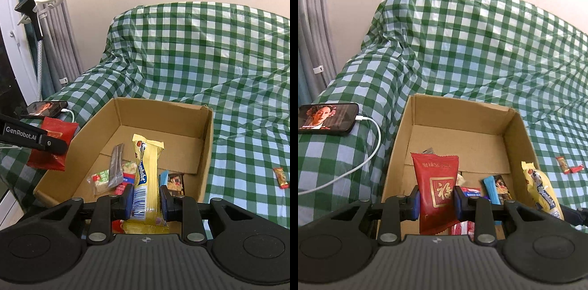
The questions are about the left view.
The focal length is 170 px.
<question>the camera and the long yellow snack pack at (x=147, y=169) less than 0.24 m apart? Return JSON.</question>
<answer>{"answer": true}</answer>
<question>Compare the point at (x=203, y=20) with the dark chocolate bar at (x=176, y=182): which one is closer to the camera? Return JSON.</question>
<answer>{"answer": "dark chocolate bar at (x=176, y=182)"}</answer>
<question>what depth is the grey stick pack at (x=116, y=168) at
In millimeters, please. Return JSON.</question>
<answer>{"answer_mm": 345}</answer>
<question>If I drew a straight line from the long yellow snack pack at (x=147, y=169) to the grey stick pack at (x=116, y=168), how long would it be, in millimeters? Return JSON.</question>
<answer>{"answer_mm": 214}</answer>
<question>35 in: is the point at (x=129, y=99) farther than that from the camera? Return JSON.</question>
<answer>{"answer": false}</answer>
